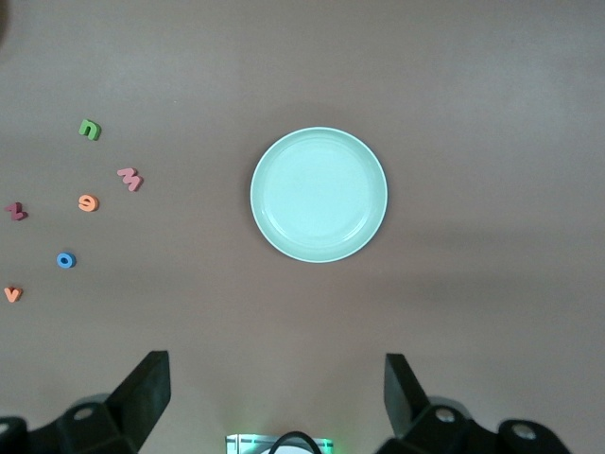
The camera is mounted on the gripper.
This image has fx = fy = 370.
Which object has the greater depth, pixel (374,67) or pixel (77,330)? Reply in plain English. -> Given pixel (374,67) and pixel (77,330), the farther one from the lens is pixel (77,330).
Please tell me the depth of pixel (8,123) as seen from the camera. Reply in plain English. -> The range from the camera to pixel (8,123) is 53.8 cm.
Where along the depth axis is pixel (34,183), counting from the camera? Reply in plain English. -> Pixel (34,183) lies at roughly 55.9 cm from the camera.
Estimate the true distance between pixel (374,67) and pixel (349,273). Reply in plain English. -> Measured in 3D, the distance from pixel (374,67) to pixel (349,273) is 30.8 cm.
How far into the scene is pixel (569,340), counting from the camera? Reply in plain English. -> The estimated depth of pixel (569,340) from the camera is 60.6 cm.
